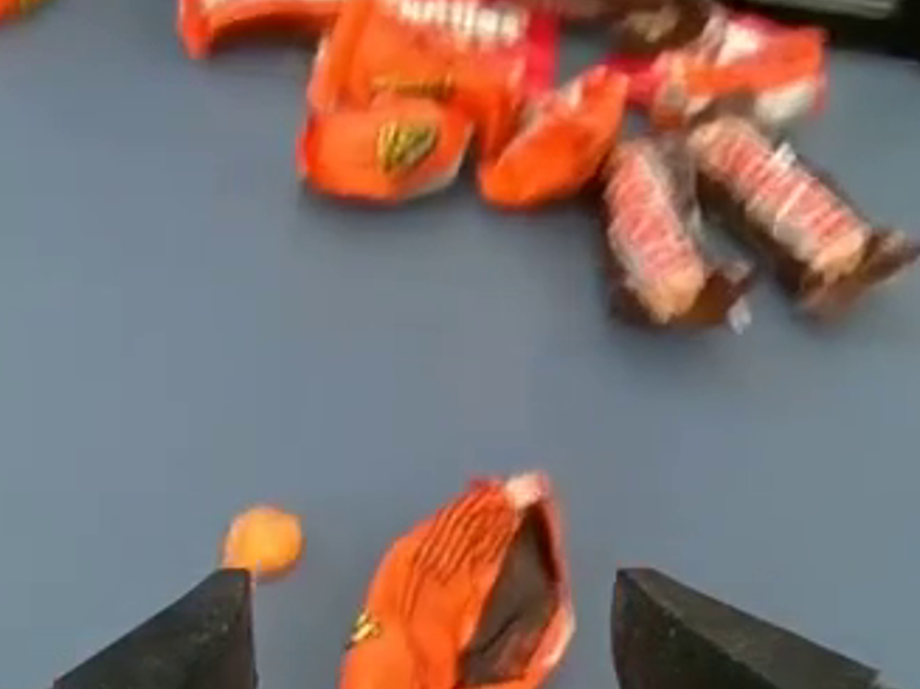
In a horizontally flipped copy of this photo, which side of the orange-red candy wrapper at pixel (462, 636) would the brown candy at pixel (842, 257) be on: left or right?
Left.
Is pulling the brown candy at pixel (842, 257) to the right in the photo a way to move it away from the orange-red candy wrapper?
Yes.
Suppose the brown candy at pixel (842, 257) were placed in the orange-red candy wrapper's spot. Would it appear smaller in the camera image than it does now?
No.
Which would a lidar pulse from the camera bounce back from sooner: the orange-red candy wrapper or the brown candy at pixel (842, 257)?
The orange-red candy wrapper.
